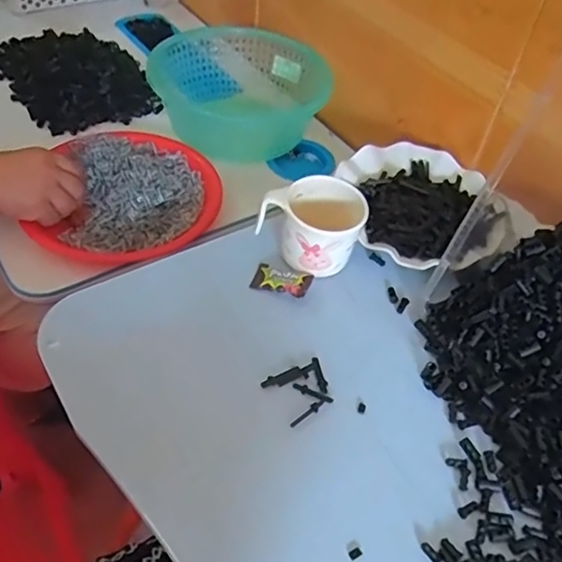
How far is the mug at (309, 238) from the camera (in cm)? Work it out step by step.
Opposite edges: (263, 199), (356, 242)
Physical size ≈ 9.7 cm
Size in the image = √((356 - 263)² + (242 - 199)²) = 102 px
Focal length ≈ 570 px
Distance from the camera = focal length × physical size / size in the image = 570 × 9.7 / 102 = 54.2 cm
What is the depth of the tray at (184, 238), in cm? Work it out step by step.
Opposite edges: (19, 221), (214, 220)
Physical size ≈ 23.1 cm
Size in the image = √((214 - 19)² + (221 - 220)²) = 195 px
Distance from the camera = focal length × physical size / size in the image = 570 × 23.1 / 195 = 67.5 cm
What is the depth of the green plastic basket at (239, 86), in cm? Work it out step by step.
Opposite edges: (146, 78), (333, 78)
Physical size ≈ 25.8 cm
Size in the image = 333 - 146 = 187 px
Distance from the camera = focal length × physical size / size in the image = 570 × 25.8 / 187 = 78.6 cm
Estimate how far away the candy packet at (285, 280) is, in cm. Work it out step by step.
Opposite edges: (254, 275), (308, 288)
Physical size ≈ 5.2 cm
Size in the image = √((308 - 254)² + (288 - 275)²) = 56 px
Distance from the camera = focal length × physical size / size in the image = 570 × 5.2 / 56 = 52.9 cm
